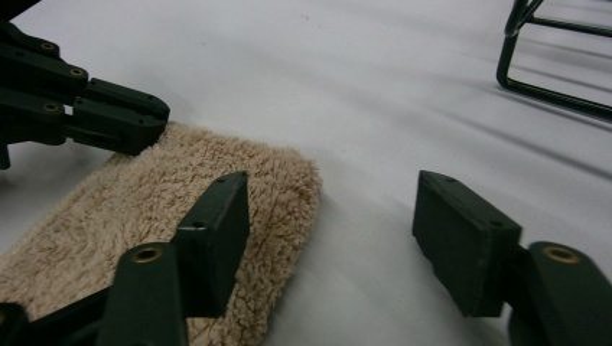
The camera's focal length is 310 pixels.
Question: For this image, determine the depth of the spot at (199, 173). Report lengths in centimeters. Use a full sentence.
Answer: Measured from the camera, the spot at (199, 173) is 13.6 cm away.

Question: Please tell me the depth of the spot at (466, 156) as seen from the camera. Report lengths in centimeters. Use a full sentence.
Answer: Seen from the camera, the spot at (466, 156) lies at a depth of 12.6 cm.

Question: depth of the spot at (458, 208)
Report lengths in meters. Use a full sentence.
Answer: The range from the camera to the spot at (458, 208) is 0.075 m.

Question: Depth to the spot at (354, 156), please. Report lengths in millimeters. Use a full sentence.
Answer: The camera sees the spot at (354, 156) at a depth of 141 mm.

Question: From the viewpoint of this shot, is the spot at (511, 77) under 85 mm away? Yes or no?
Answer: No.

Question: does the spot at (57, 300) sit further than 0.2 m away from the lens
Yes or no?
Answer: No.

